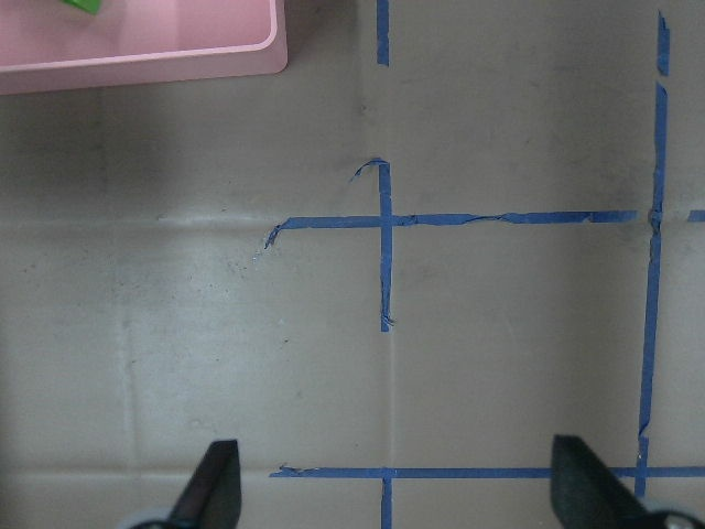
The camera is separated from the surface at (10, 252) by 477mm.
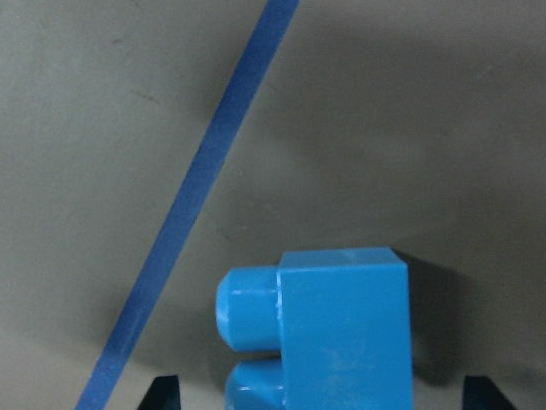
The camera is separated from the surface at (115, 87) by 166mm.
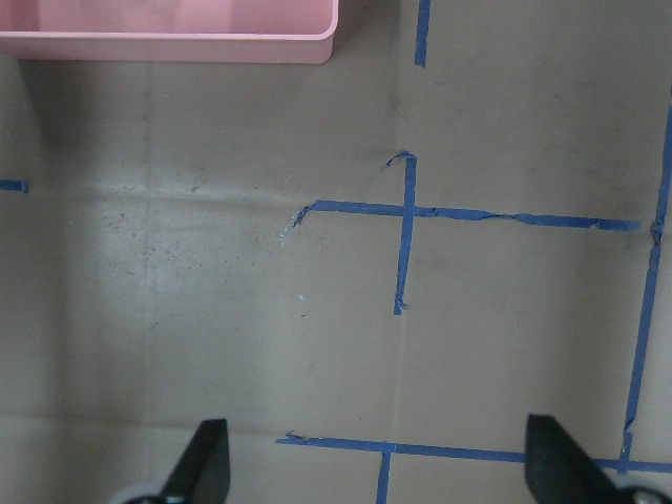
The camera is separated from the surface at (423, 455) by 496mm.
